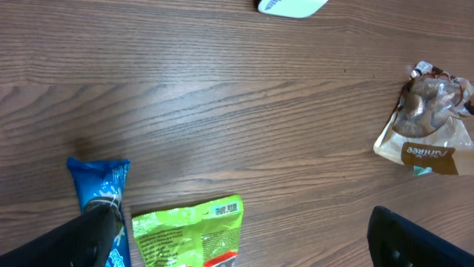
Homework: given the wrist camera view, must the robot's hand move up or down to point directly at the green snack packet @ (187, 236)? Answer: down
How far sideways must you move the gripper to be aligned with the blue Oreo pack @ (99, 176)? A rough figure will do. Answer: 144 millimeters left
Along the tool's pointing axis, how far past the tip is the blue Oreo pack @ (99, 176)? A rough figure will do. Answer: 133 millimeters
What forward advance puts the fingertips level with the brown snack packet @ (424, 140)? A rough figure will do. Answer: 277 millimeters
Forward distance along the gripper's axis, fingertips to the green snack packet @ (187, 236)? A rough figure will do. Answer: 140 millimeters
